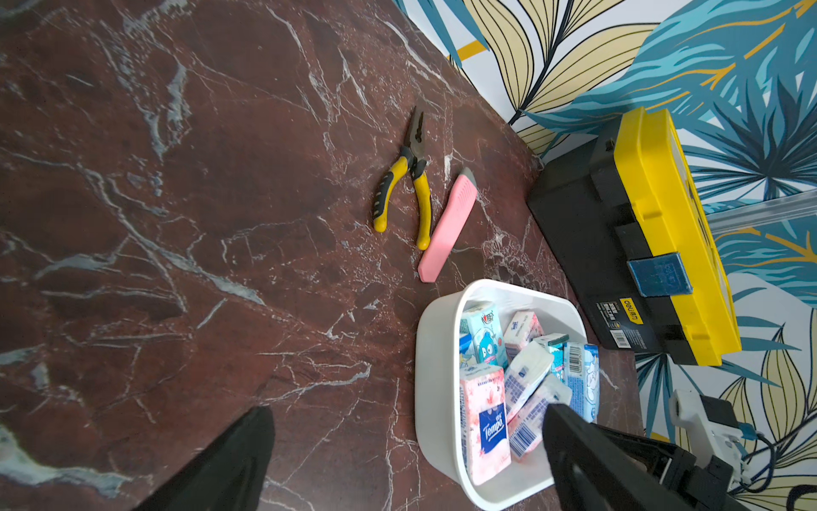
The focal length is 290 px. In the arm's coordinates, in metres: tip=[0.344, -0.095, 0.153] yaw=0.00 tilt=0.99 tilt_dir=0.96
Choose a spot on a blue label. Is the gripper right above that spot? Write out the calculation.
Blue label: pixel (492, 417)
Spot straight below the gripper: (276, 381)
Gap right in the picture ≈ 0.150 m
Gap up in the picture ≈ -0.032 m
Picture right, in the arm's axes = (cos(yaw), sin(yaw)) = (cos(0.00), sin(0.00)) = (1.000, 0.000)
Picture up, in the arm's axes = (-sin(yaw), cos(yaw)) = (0.000, 1.000)
Move = gap right × picture right + gap up × picture up = 0.150 × (1.000, 0.000) + (-0.032) × (0.000, 1.000) = (0.150, -0.032) m
Goal = tip + move = (0.344, -0.095) + (0.150, -0.032) = (0.494, -0.127) m
Distance to move = √(0.150² + (-0.032)²) = 0.153 m
Lined up (within 0.02 m)? 0.153 ≥ 0.02, so no
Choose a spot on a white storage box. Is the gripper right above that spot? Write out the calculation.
White storage box: pixel (526, 477)
Spot straight below the gripper: (276, 381)
Gap right in the picture ≈ 0.188 m
Gap up in the picture ≈ -0.079 m
Picture right, in the arm's axes = (cos(yaw), sin(yaw)) = (cos(0.00), sin(0.00)) = (1.000, 0.000)
Picture up, in the arm's axes = (-sin(yaw), cos(yaw)) = (0.000, 1.000)
Move = gap right × picture right + gap up × picture up = 0.188 × (1.000, 0.000) + (-0.079) × (0.000, 1.000) = (0.188, -0.079) m
Goal = tip + move = (0.344, -0.095) + (0.188, -0.079) = (0.532, -0.174) m
Distance to move = √(0.188² + (-0.079)²) = 0.204 m
Lined up (within 0.02 m)? 0.204 ≥ 0.02, so no
